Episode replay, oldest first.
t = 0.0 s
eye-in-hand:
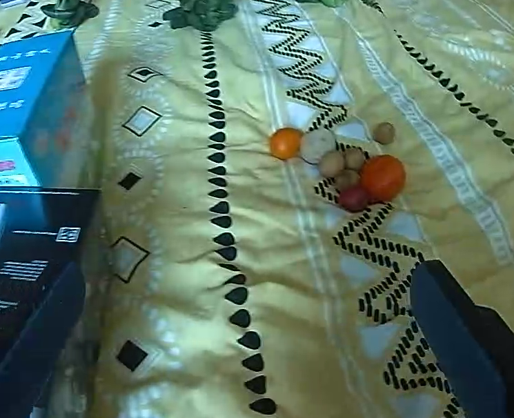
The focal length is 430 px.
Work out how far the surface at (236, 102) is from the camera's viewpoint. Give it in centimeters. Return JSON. {"estimate_cm": 50.4}
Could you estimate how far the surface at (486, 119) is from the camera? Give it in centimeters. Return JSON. {"estimate_cm": 43.6}
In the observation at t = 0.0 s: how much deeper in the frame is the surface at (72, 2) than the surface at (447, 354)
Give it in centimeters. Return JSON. {"estimate_cm": 59.4}
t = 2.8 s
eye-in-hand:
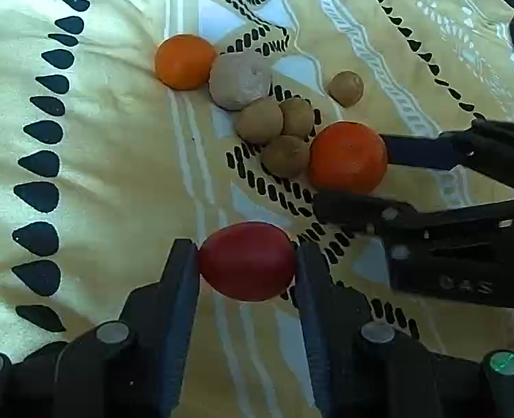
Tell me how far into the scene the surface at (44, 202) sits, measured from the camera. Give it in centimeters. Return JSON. {"estimate_cm": 15.3}
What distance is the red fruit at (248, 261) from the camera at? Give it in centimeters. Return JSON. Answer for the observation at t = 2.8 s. {"estimate_cm": 11.2}
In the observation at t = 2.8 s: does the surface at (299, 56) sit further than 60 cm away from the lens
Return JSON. {"estimate": false}
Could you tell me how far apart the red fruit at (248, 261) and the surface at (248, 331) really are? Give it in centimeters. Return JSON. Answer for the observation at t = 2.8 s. {"estimate_cm": 5.9}
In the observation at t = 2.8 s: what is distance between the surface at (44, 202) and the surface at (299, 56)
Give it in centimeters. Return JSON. {"estimate_cm": 19.0}
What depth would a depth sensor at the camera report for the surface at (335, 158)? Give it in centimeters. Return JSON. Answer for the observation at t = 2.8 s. {"estimate_cm": 21.9}
